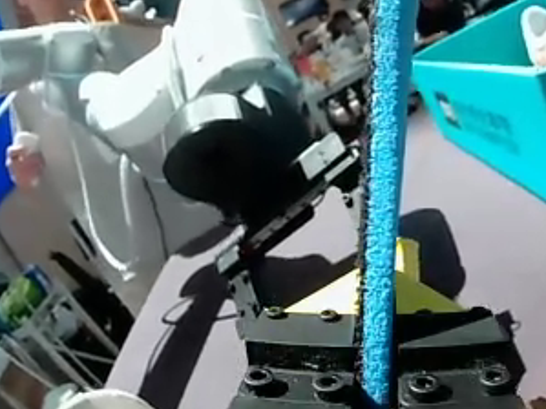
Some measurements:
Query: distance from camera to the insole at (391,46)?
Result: 6.0 centimeters
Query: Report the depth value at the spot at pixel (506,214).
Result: 32.6 centimeters
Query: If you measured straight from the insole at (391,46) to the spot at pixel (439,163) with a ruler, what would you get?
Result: 49.8 centimeters
